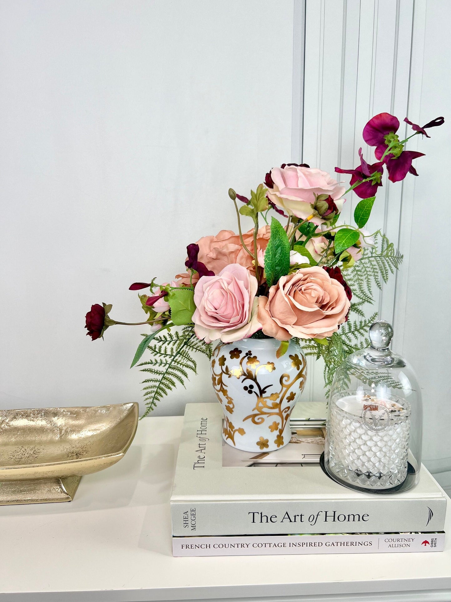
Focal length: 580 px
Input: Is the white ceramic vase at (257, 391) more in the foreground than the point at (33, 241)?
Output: Yes
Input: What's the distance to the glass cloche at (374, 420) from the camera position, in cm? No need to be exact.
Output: 59cm
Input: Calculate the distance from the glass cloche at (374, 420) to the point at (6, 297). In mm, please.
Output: 517mm
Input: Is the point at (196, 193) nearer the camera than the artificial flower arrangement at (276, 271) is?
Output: No
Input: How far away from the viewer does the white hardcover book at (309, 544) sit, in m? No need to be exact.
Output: 0.57m
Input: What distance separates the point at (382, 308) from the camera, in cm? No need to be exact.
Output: 84cm
